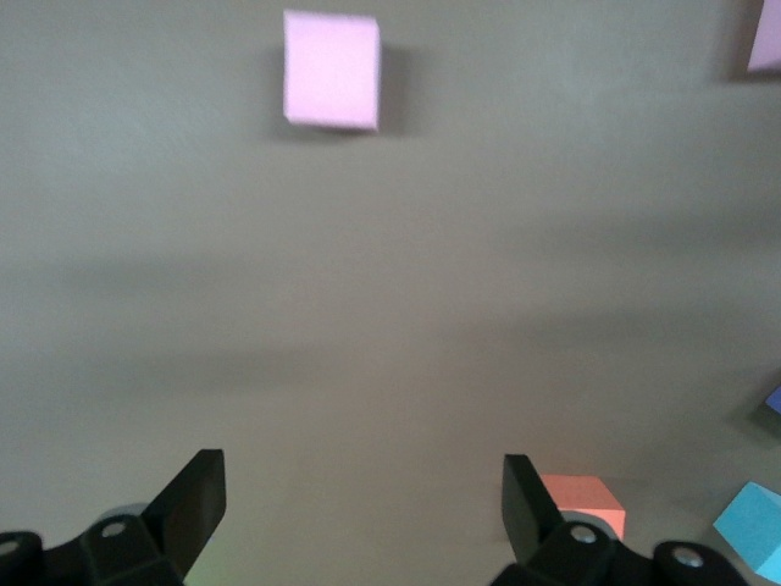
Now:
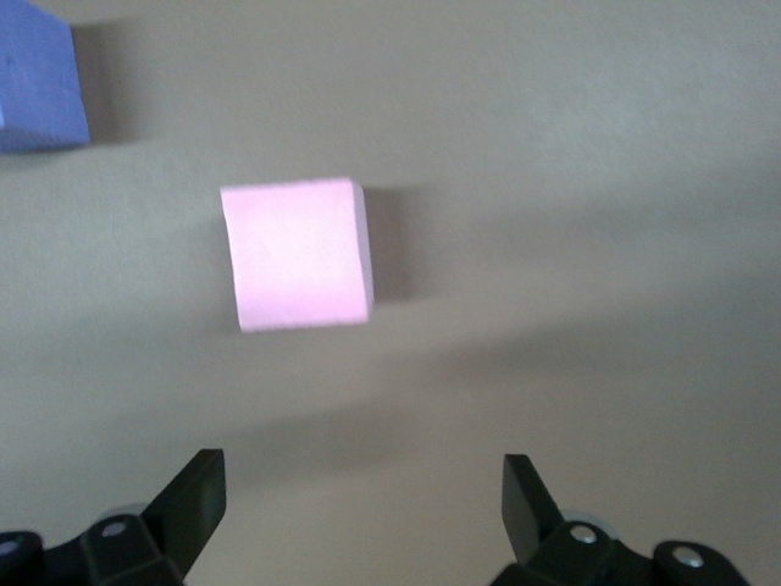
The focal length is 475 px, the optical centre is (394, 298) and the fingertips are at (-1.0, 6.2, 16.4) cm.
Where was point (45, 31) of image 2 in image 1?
out of view
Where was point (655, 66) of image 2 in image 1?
out of view
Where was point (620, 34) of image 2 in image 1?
out of view
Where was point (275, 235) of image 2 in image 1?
[318, 51]
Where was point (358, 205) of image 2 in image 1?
[378, 43]
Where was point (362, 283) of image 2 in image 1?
[372, 97]
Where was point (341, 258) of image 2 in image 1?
[361, 76]
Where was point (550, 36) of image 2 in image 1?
out of view
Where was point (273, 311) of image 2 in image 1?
[309, 108]
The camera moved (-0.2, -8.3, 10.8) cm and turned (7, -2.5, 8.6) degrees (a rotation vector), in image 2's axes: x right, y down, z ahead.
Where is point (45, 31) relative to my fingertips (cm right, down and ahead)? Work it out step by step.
In image 1: out of view, so can't triangulate
Estimated depth: about 23.3 cm
Right of the camera: about -17.3 cm
Down from the camera: about -13.2 cm
From the fingertips = (right, down, depth) - fingertips = (-17.3, -13.2, 23.3) - (-1.0, 6.2, 16.4) = (-16.3, -19.4, 6.9) cm
Between the fingers? no
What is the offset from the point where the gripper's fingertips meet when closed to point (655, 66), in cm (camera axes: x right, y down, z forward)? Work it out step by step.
In image 1: out of view, so can't triangulate
Estimated depth: about 24.9 cm
Right of the camera: about 13.9 cm
Down from the camera: about -12.3 cm
From the fingertips = (right, down, depth) - fingertips = (13.9, -12.3, 24.9) - (-1.0, 6.2, 16.4) = (14.9, -18.5, 8.5) cm
Between the fingers? no
